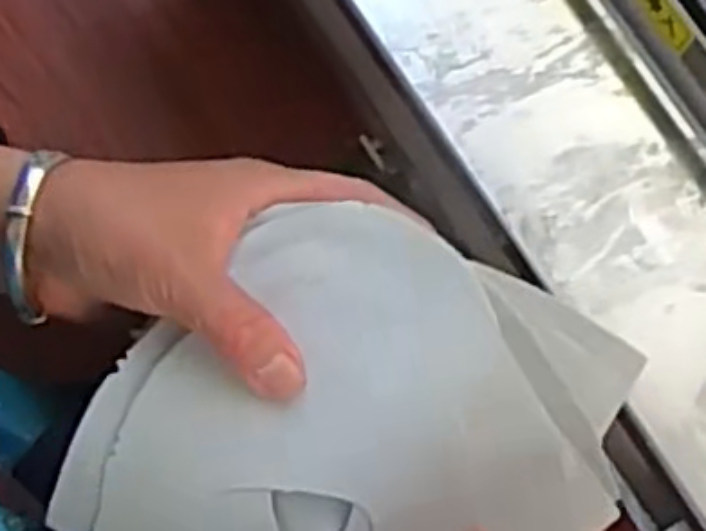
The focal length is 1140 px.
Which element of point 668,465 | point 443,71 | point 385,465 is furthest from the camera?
point 443,71

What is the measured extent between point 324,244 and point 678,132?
0.193 meters

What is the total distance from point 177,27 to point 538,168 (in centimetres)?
30.8

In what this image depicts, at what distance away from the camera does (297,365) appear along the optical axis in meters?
0.376

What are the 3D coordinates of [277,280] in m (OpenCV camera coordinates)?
(-0.026, 0.005, 0.389)

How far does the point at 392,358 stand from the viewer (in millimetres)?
376

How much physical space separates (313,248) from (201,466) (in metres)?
0.083

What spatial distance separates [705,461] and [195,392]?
21.4cm

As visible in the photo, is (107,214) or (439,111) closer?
(107,214)

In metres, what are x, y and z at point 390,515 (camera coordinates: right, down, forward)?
(0.013, 0.085, 0.384)

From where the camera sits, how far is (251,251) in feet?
1.303

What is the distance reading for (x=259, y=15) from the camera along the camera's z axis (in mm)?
703

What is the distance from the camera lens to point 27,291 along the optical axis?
1.317ft

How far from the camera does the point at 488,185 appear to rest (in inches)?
19.31

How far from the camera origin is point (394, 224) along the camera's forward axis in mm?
390

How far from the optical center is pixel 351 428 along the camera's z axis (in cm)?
37.7

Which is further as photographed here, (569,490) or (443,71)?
(443,71)

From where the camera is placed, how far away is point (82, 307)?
406mm

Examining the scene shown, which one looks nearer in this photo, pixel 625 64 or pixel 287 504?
pixel 287 504

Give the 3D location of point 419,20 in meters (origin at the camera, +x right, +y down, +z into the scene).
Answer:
(0.029, -0.106, 0.505)

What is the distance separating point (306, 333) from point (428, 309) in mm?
42

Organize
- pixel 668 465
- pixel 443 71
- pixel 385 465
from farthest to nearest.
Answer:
pixel 443 71 → pixel 668 465 → pixel 385 465

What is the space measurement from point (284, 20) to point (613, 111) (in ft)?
0.862
